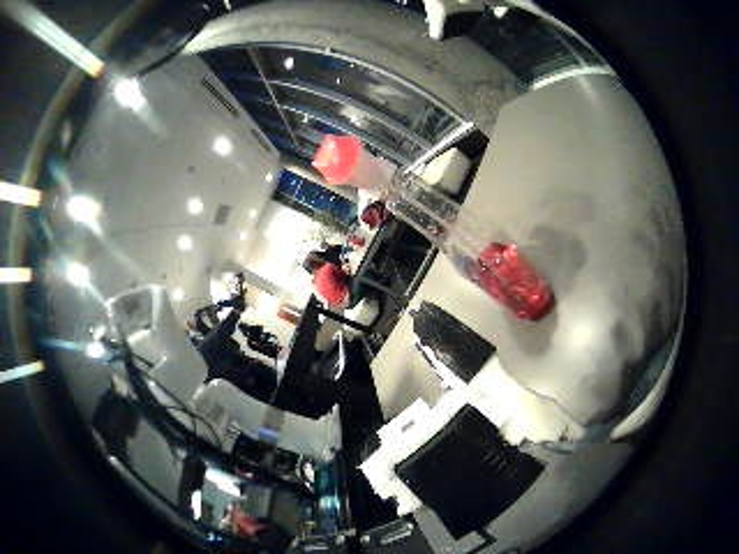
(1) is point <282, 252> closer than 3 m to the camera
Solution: No.
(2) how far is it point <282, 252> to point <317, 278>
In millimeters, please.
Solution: 4772
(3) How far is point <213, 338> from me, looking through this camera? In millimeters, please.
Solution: 691
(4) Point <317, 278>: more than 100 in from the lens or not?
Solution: No.
